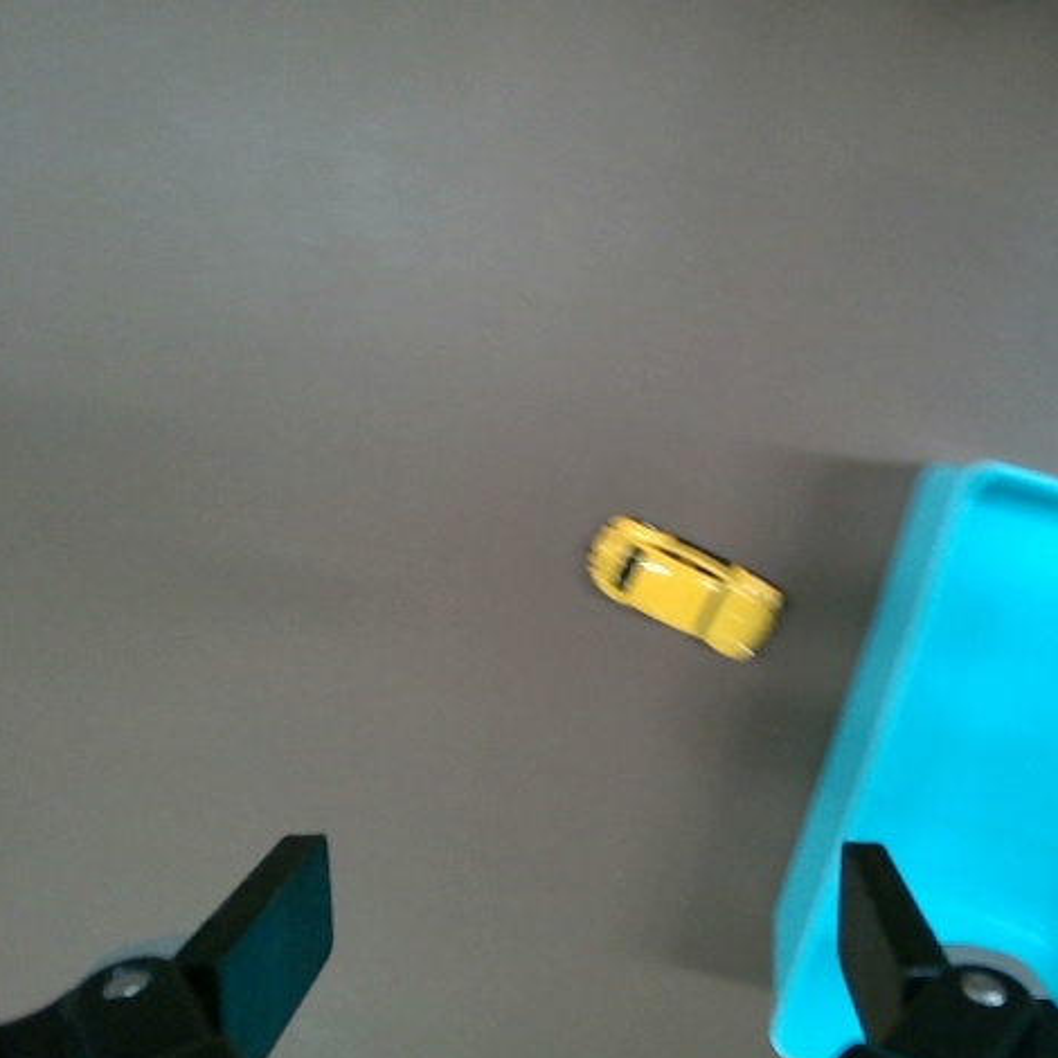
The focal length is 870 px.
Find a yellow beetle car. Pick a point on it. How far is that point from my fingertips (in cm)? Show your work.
Where the fingertips would meet: at (591, 860), depth ~ 16.4 cm
Yellow beetle car: at (660, 575), depth ~ 47.2 cm
Ahead = object depth - fingertip depth = 47.2 - 16.4 = 30.8 cm
Right of the fingertips ~ 1.7 cm
Down from the fingertips ~ -4.3 cm
Straight-line distance = sqrt(ahead**2 + right**2 + down**2) = sqrt(30.8**2 + 1.7**2 + (-4.3)**2) = 31.1 cm
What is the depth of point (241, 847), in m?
0.547
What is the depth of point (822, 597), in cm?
50.3
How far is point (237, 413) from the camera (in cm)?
49.8
